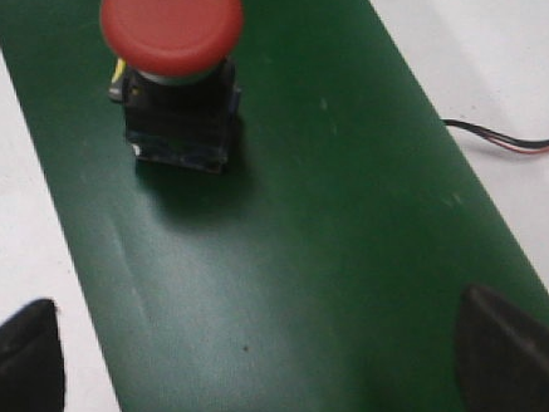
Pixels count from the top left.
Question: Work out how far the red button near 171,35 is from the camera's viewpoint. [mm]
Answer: Roughly 151mm

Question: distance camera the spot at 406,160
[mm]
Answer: Roughly 229mm

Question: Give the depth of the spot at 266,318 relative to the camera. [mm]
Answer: Roughly 204mm

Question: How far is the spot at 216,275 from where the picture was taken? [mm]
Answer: Roughly 207mm

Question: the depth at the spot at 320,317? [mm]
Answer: Roughly 207mm

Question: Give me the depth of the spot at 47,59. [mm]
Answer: Roughly 228mm

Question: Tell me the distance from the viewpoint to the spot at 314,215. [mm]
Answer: Roughly 218mm

